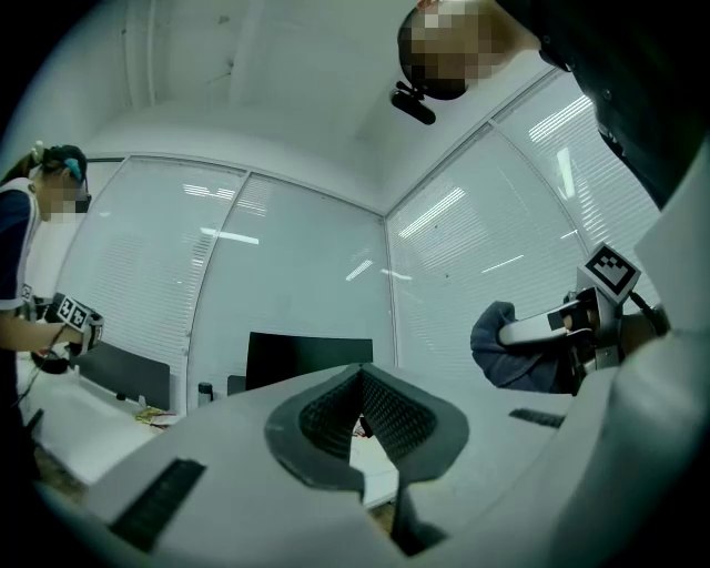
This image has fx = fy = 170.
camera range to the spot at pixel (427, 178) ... 1.104 m
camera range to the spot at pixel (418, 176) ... 1.172 m
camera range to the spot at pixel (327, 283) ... 1.093 m
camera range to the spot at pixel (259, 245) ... 0.941 m
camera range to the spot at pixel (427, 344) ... 0.945 m
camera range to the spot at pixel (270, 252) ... 0.964 m
